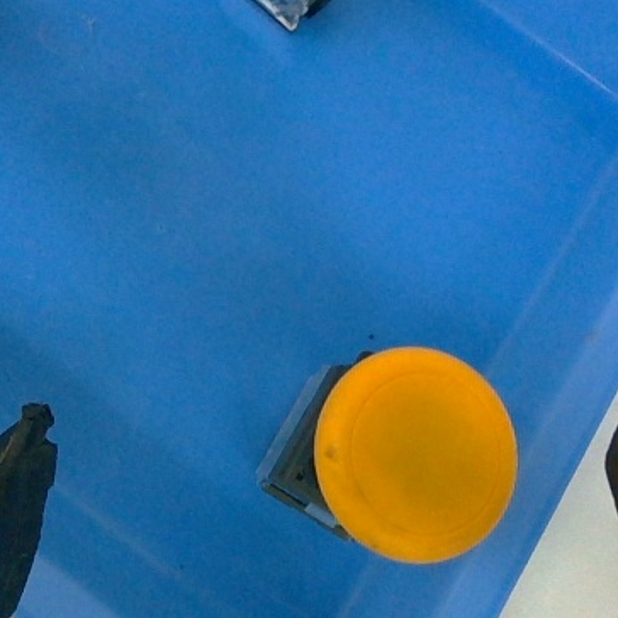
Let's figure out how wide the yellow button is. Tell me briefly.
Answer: Just about 3.7 centimetres.
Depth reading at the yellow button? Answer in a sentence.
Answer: The depth is 11.8 centimetres.
